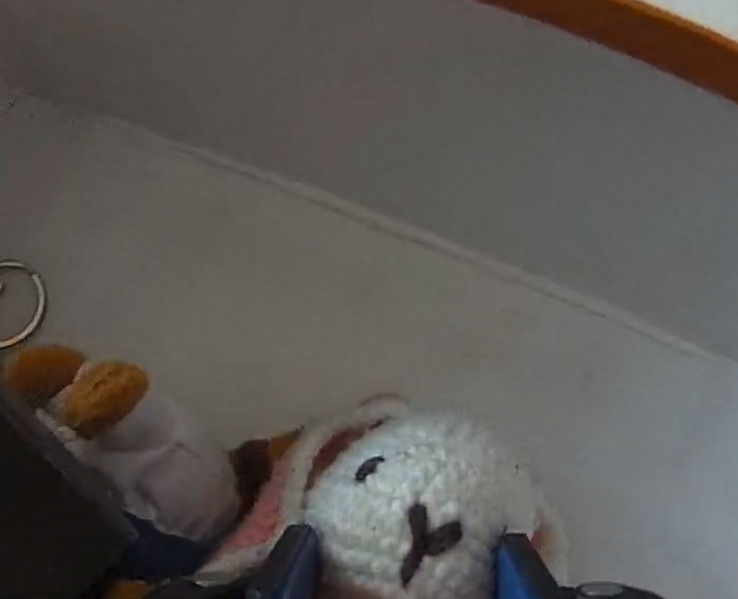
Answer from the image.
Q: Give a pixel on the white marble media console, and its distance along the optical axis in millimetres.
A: I don't see the white marble media console anywhere in the frame.
